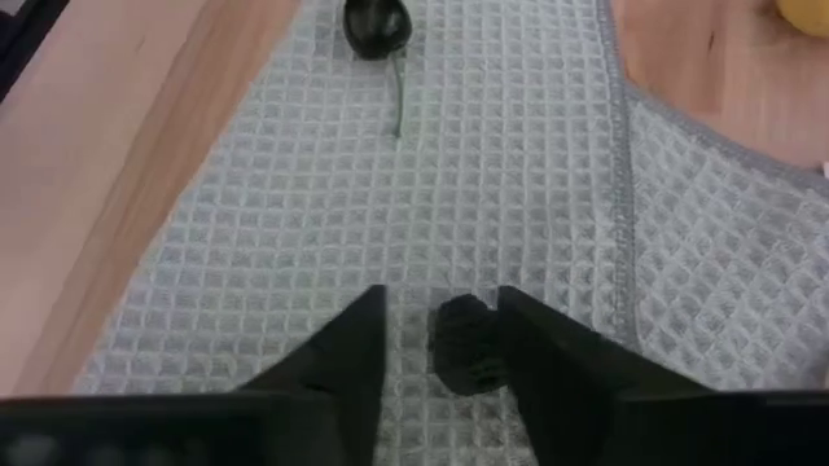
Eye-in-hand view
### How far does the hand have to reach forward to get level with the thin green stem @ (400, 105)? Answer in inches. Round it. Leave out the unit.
2

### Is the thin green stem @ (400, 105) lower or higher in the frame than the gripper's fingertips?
higher

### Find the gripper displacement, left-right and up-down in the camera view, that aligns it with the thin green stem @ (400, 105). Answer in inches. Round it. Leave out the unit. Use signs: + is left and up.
(1, 2)

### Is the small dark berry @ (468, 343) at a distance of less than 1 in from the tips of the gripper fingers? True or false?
true

